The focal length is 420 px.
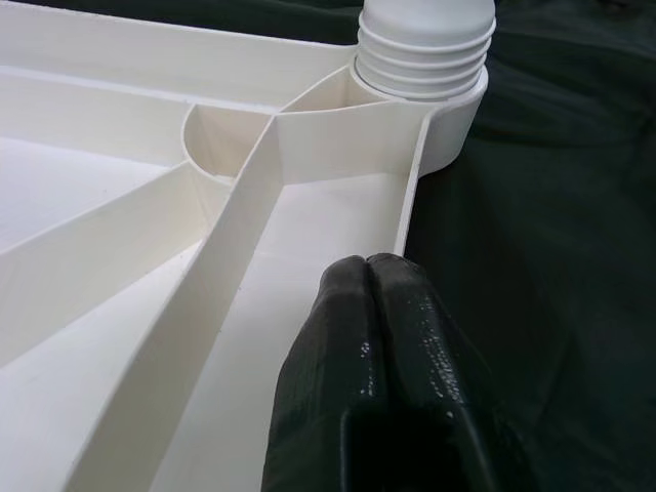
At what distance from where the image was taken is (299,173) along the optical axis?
0.692ft

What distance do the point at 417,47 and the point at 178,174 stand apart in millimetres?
112

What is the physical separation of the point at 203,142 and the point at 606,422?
0.613 ft

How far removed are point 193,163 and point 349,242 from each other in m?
0.07

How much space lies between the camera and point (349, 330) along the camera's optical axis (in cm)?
6.2

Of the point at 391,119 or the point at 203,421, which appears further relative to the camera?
the point at 391,119

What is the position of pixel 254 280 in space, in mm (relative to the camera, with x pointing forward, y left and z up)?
(179, 34, -16)

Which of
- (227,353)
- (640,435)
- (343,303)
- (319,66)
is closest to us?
(343,303)

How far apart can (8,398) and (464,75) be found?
0.22 meters

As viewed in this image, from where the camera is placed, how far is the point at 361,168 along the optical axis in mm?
209

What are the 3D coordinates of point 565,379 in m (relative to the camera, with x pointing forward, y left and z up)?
(0.127, -0.071, -0.042)

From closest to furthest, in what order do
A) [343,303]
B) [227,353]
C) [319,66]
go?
[343,303]
[227,353]
[319,66]

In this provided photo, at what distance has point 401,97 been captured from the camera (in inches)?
7.44

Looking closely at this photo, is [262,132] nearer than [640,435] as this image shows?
No

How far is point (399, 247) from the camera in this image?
0.16 m

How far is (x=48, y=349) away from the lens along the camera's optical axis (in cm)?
16.2

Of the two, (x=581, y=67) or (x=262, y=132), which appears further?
(x=581, y=67)

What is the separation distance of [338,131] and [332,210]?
37mm

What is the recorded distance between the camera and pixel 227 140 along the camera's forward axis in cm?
19.6

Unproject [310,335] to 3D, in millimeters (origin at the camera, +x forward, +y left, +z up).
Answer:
(64, 4, -14)

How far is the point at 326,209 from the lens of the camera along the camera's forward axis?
202 millimetres

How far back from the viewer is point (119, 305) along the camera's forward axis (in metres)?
0.18

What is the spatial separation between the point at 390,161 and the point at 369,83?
3.7 cm
